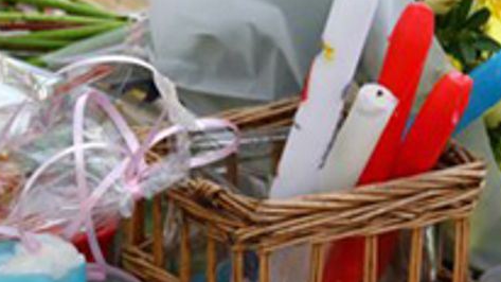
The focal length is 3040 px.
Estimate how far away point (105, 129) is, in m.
1.605
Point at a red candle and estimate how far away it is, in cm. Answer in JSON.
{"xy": [404, 165], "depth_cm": 159.1}
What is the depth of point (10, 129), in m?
1.600
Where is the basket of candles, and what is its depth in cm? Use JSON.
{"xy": [326, 191], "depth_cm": 157.5}
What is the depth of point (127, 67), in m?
1.693
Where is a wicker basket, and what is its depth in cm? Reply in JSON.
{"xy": [305, 231], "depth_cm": 154.9}
